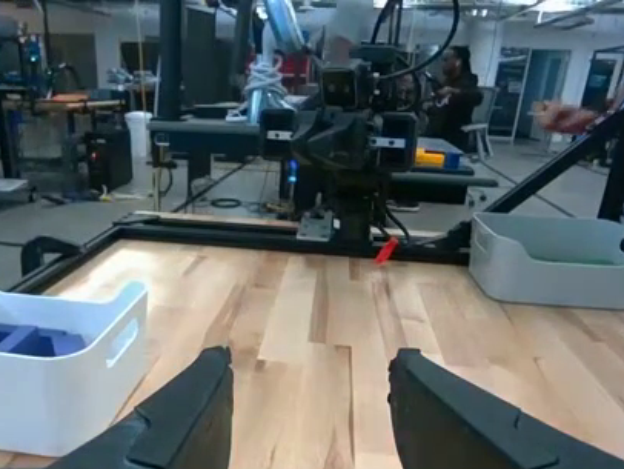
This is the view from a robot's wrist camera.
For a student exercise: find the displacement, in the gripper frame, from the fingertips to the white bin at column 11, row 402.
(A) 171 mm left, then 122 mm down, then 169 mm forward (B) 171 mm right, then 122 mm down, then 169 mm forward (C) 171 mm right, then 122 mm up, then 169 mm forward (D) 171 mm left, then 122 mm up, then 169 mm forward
A

